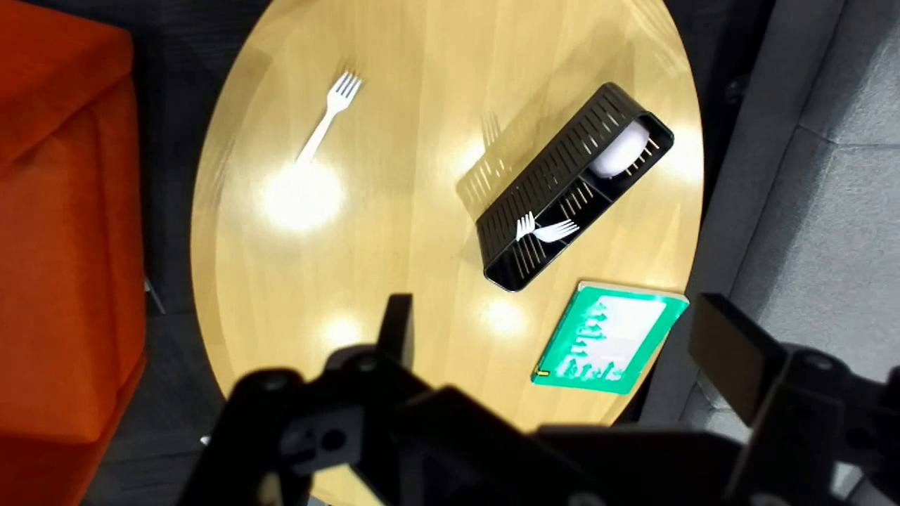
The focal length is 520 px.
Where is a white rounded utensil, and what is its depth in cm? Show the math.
Pixel: (621, 150)
Endpoints: (599, 176), (645, 129)
Apparent size = √((645 - 599)² + (176 - 129)²) = 66 px
Actual size ≈ 7.1 cm
Depth = focal length × actual size / apparent size = 520 × 7.1 / 66 = 55.9 cm
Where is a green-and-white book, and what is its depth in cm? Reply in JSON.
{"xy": [610, 339], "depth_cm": 88.4}
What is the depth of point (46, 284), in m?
0.786
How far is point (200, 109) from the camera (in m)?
1.067
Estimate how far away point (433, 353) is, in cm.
85.0
